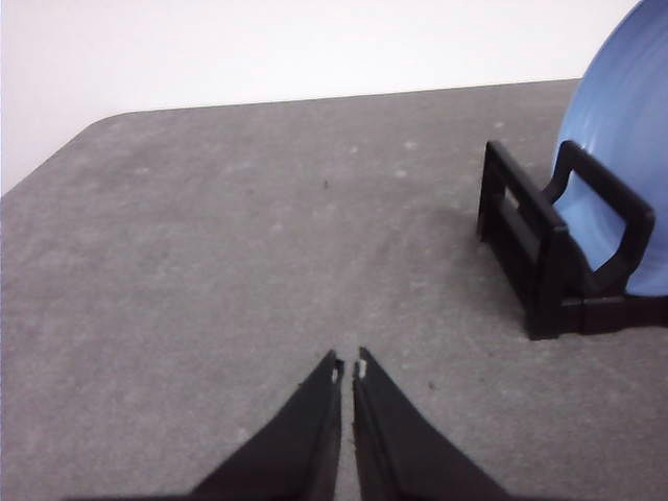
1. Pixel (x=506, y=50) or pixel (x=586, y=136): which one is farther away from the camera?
Pixel (x=506, y=50).
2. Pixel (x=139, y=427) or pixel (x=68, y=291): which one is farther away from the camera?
Pixel (x=68, y=291).
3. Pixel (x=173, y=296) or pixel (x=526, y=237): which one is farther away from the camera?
Pixel (x=173, y=296).
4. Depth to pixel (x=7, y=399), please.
About 28 centimeters.
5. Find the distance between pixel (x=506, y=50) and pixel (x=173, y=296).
About 56 centimeters.
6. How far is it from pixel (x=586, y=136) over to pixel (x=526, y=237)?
About 12 centimeters.
